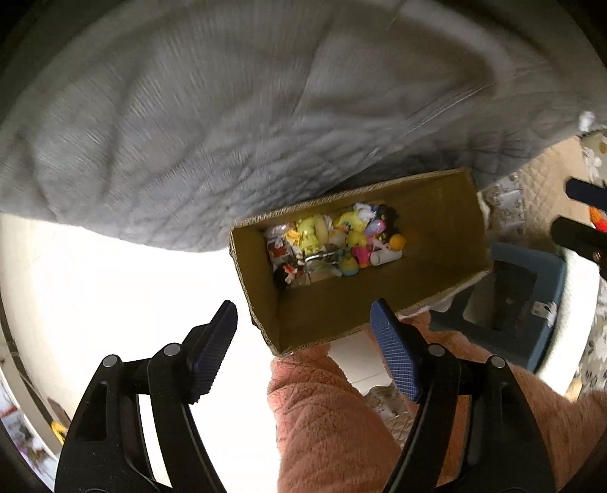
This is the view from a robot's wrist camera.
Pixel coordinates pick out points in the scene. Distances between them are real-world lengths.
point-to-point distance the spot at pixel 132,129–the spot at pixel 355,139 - 15 centimetres
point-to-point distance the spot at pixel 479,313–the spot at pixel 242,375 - 80 centimetres
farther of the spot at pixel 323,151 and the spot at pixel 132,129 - the spot at pixel 323,151
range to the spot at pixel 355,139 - 17 centimetres
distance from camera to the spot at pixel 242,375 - 69 centimetres
